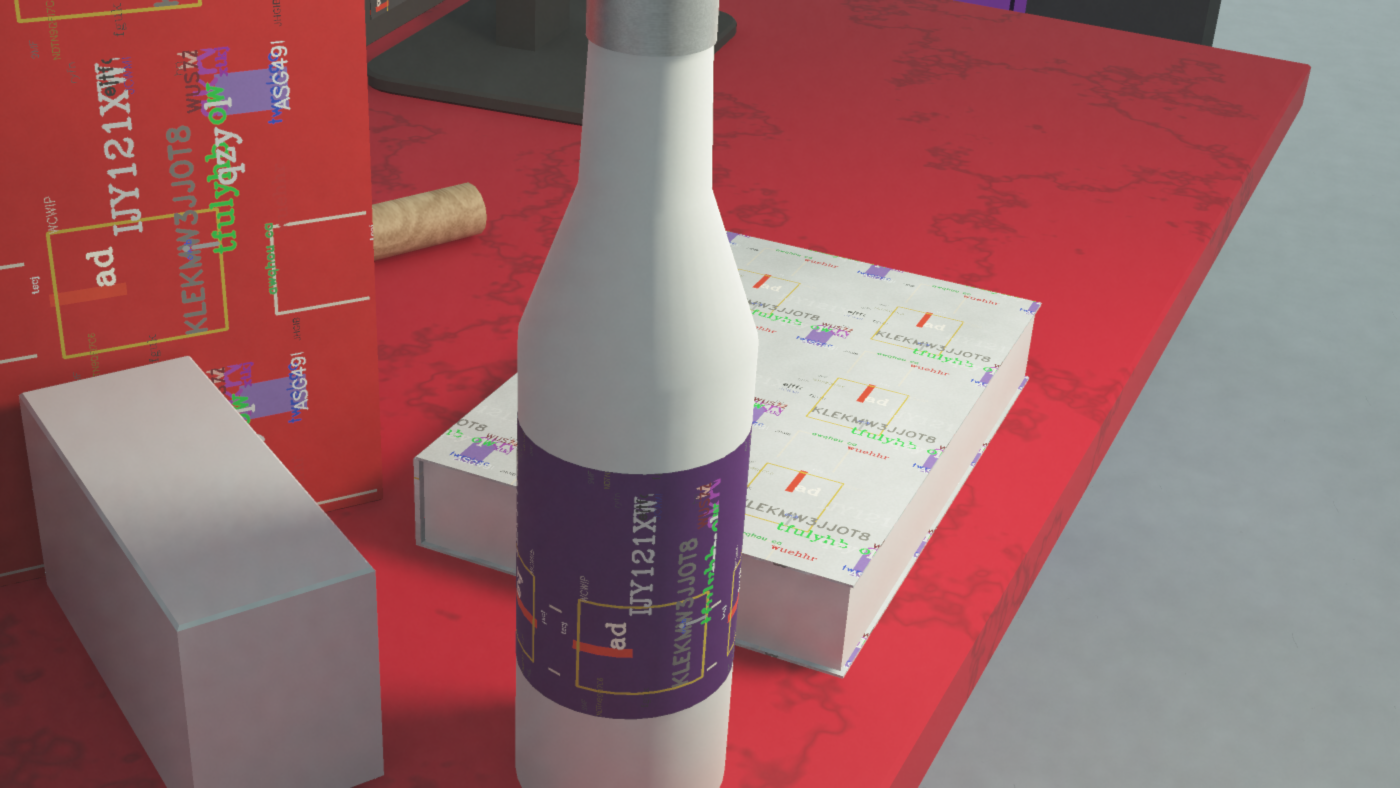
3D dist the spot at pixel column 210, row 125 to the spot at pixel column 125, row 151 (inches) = 1
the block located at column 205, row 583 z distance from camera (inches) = 18
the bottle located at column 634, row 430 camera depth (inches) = 16
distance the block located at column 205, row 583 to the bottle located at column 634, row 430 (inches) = 5
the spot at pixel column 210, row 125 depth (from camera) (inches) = 21
